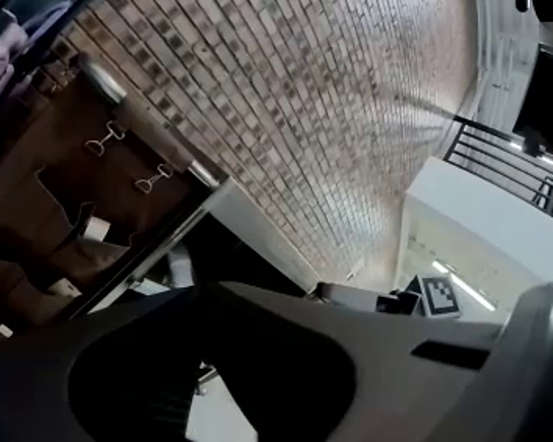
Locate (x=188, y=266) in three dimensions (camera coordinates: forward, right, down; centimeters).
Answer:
(69.5, -26.1, 14.7)

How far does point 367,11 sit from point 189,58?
1.106 metres

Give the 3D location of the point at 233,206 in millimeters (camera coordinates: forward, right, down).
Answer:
(465, -84, -27)

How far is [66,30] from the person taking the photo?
0.347 m

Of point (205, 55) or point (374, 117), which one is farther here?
point (374, 117)

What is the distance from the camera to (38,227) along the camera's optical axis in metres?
0.242

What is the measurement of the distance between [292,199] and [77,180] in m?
1.285

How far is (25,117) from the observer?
1.295 ft

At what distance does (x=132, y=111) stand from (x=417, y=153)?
302.3 centimetres

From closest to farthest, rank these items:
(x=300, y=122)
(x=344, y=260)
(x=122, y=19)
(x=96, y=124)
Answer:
(x=96, y=124), (x=122, y=19), (x=300, y=122), (x=344, y=260)

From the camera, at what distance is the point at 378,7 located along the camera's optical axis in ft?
3.474

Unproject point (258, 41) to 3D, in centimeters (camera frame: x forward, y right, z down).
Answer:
(76.2, -3.2, -69.7)

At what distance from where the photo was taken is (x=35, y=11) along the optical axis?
0.180 m

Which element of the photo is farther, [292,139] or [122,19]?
[292,139]

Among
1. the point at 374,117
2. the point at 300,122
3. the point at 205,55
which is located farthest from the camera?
the point at 374,117

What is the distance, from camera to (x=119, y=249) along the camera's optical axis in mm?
326

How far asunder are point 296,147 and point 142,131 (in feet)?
3.422

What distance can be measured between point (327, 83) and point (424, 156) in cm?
230.0

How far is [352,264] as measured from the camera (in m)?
3.089

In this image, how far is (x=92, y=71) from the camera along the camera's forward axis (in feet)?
0.668

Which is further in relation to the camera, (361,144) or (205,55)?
(361,144)

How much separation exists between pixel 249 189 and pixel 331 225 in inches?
41.96

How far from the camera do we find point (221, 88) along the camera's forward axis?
786 millimetres
